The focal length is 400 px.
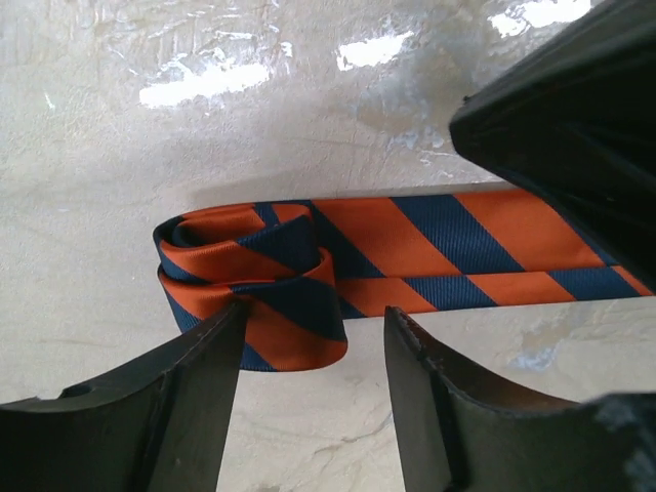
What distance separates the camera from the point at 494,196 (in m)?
0.156

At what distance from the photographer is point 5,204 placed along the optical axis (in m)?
0.174

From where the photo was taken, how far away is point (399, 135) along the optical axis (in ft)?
0.514

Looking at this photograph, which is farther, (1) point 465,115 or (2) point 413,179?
(2) point 413,179

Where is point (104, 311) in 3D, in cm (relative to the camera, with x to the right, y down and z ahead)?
(-11.1, 3.0, 19.0)

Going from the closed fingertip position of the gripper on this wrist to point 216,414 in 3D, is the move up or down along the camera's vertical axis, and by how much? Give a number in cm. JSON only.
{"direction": "down", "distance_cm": 2.2}

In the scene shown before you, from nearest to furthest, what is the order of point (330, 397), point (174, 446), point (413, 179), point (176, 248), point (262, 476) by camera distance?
point (174, 446)
point (176, 248)
point (413, 179)
point (330, 397)
point (262, 476)

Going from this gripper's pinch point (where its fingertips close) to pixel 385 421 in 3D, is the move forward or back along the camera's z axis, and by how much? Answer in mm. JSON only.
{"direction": "forward", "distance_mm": 57}

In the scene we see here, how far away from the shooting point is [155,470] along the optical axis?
0.241ft

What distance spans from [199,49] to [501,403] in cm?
15.3

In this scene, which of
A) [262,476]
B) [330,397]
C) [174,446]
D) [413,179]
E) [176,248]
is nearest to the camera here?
[174,446]

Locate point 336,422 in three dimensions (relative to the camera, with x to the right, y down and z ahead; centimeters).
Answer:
(0.1, 9.0, 20.7)

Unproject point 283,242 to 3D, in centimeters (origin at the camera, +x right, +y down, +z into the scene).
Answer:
(-1.8, -0.2, 13.7)

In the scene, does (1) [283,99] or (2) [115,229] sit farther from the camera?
(2) [115,229]

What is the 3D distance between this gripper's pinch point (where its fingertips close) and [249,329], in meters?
0.024

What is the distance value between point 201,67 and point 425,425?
14.5 cm

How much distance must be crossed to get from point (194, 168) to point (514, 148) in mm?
125

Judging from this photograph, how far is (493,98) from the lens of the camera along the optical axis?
8.3 centimetres

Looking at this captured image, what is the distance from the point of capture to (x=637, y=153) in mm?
63

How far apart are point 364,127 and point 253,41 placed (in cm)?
5.2

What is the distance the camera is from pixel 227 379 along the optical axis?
12.4 cm

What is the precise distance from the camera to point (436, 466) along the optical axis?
0.254ft

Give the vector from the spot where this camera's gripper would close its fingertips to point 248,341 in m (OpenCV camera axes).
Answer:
(-0.024, 0.010, 0.002)

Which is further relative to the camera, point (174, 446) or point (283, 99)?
point (283, 99)

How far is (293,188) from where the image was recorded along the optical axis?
166mm

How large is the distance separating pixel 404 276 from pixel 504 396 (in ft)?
0.323

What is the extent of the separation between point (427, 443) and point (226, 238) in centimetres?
10.7
